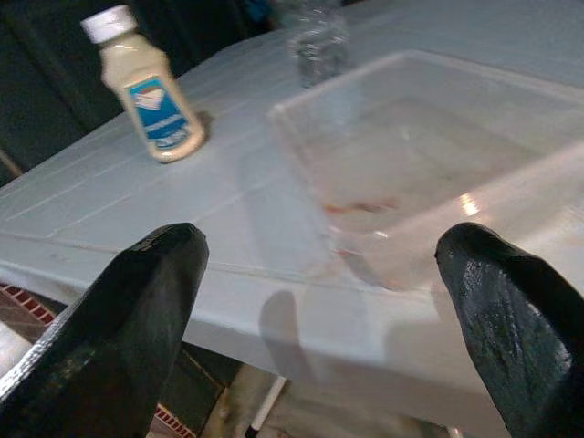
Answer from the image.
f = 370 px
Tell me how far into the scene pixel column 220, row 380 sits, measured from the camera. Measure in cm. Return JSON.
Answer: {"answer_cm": 97.5}
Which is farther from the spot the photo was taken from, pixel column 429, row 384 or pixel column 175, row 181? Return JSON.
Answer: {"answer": "pixel column 175, row 181"}
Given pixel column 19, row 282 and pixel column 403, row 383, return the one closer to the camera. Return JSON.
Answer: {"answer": "pixel column 403, row 383"}
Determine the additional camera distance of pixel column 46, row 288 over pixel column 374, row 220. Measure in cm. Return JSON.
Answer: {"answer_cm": 11.4}
